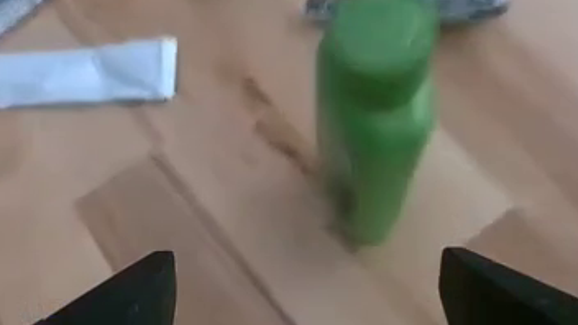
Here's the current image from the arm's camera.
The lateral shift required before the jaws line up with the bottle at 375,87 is 1.3 centimeters to the right.
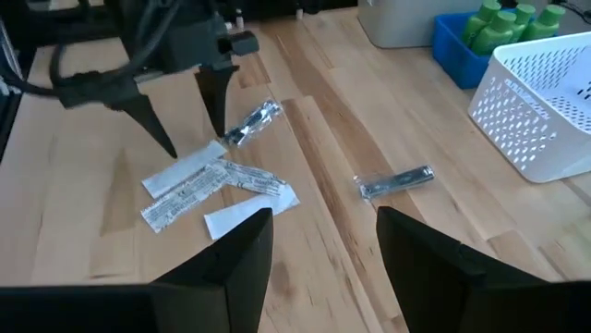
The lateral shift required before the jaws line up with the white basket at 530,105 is 22.0 centimeters to the right.
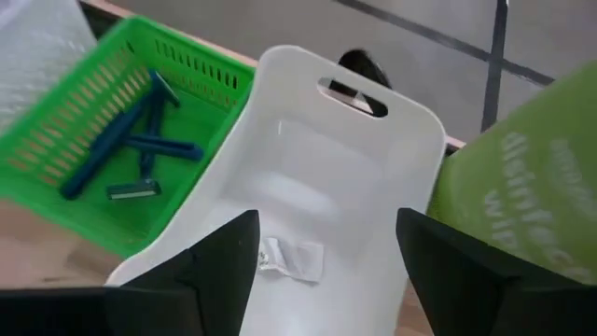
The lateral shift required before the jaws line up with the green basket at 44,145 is 18.6 centimeters to the left.
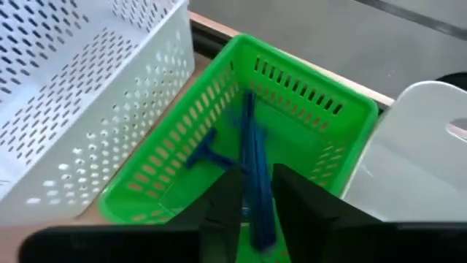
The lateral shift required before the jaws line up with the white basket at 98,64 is 14.9 centimeters to the left.
